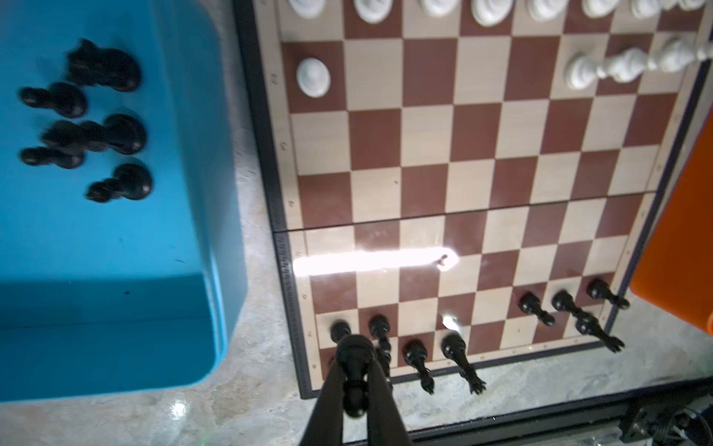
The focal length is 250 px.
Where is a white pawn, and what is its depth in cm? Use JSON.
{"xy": [313, 73], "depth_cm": 12.4}
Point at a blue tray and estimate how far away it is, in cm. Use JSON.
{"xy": [122, 276], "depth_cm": 16.6}
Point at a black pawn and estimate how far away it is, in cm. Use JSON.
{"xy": [130, 183], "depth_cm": 13.7}
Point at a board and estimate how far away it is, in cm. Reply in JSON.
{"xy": [449, 149], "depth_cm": 15.4}
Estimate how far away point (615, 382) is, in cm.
29.2
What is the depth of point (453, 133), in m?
0.151
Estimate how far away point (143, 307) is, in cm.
17.5
